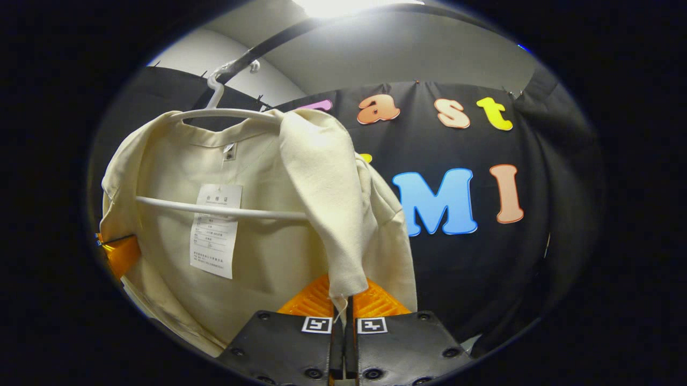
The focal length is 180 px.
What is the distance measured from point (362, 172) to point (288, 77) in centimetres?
280.9

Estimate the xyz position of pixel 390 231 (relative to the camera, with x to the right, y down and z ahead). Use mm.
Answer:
(39, 33, 139)

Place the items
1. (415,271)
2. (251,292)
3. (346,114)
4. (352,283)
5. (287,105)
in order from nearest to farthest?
(352,283) < (251,292) < (415,271) < (346,114) < (287,105)

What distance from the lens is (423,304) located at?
0.48 m

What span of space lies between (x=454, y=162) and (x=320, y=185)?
0.71 meters

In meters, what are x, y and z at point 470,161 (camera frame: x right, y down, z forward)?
(0.535, -0.174, 0.573)

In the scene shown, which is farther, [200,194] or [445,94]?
[445,94]

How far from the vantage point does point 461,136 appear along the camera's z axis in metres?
0.61

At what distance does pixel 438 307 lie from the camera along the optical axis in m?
0.46

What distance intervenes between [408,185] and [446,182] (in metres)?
0.16

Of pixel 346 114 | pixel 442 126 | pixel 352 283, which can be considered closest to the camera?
pixel 352 283

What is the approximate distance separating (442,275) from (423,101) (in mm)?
963

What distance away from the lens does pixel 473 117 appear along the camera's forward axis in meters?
0.60

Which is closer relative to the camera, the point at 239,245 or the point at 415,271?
the point at 239,245

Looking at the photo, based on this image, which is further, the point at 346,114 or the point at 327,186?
the point at 346,114

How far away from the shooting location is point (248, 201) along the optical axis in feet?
0.42

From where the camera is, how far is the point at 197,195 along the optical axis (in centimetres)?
11.9

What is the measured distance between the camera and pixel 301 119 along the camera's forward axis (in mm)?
120

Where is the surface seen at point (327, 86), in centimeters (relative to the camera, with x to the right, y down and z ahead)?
(-27.5, -194.4, 211.2)

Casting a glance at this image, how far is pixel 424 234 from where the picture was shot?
0.57m

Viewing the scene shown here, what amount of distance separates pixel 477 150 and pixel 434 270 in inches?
23.67

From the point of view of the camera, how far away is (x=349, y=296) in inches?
3.65

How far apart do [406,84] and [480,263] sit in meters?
1.16
